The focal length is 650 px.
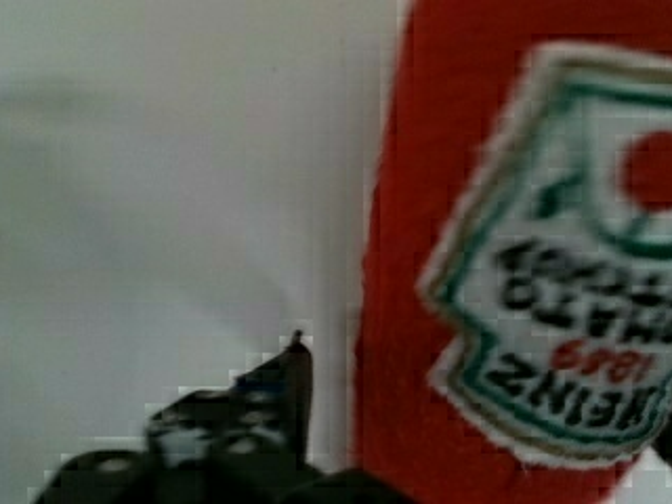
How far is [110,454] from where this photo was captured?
0.099m

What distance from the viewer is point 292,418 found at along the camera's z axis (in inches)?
4.67

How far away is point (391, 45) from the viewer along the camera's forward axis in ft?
0.602

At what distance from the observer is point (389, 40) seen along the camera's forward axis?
0.602 ft
